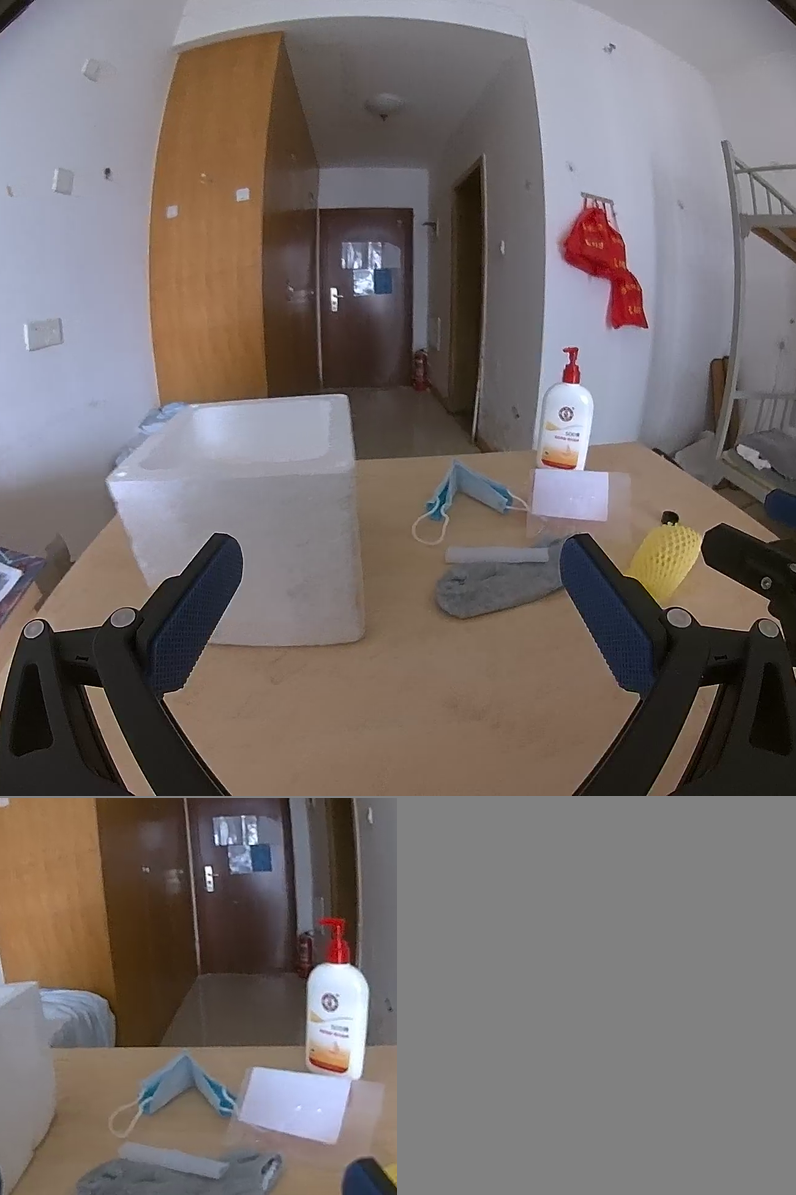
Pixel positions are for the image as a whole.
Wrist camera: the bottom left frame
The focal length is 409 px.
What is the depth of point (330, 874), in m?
2.740
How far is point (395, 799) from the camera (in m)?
1.265
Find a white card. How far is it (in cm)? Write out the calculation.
Position in the image: (298, 1104)
Edge pixels: (286, 1134), (301, 1071)
Size in pixels = sqrt((301 - 286)^2 + (1134 - 1071)^2) = 65 px
Real size ≈ 6.1 cm
Distance = focal length * real size / size in pixels = 409 * 6.1 / 65 = 38.4 cm
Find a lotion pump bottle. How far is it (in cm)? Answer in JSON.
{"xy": [336, 1016], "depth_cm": 44.8}
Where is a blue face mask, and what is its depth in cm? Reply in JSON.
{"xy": [176, 1086], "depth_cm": 48.2}
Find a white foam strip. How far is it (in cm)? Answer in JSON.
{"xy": [170, 1160], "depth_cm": 36.1}
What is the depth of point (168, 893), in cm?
289.2
